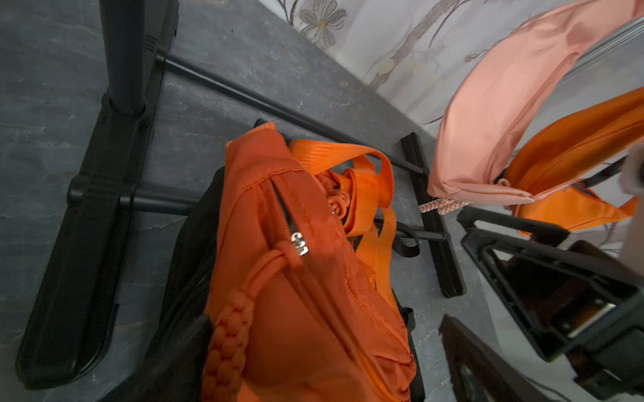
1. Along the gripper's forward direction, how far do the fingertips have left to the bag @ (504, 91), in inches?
9.0 inches.
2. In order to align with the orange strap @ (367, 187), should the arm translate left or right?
Right.
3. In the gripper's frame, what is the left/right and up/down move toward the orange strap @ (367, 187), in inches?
Right 1.9 inches; down 0.9 inches.
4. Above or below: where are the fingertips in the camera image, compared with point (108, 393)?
Above.
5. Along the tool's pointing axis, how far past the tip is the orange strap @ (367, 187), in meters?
0.185 meters.
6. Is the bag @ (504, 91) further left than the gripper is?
No.
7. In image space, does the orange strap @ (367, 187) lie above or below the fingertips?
Above.
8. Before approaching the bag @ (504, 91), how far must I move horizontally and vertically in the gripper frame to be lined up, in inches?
Right 8.2 inches; up 2.9 inches.
